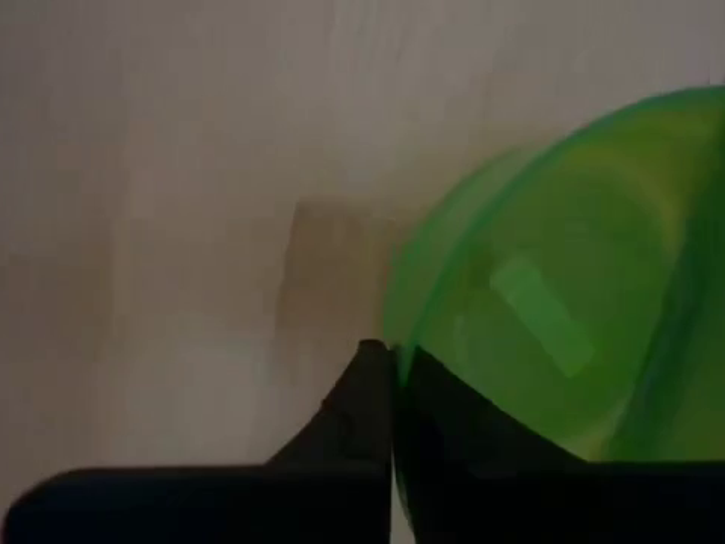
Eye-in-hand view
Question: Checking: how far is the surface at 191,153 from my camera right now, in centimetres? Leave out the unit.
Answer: 12.6

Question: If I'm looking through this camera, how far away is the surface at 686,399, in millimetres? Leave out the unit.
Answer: 148

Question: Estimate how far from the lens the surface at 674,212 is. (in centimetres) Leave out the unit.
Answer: 14.2

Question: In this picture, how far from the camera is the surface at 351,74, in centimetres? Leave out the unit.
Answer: 13.1

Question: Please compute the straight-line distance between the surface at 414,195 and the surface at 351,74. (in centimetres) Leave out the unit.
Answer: 3.7

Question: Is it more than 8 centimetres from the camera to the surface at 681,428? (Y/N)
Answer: Y

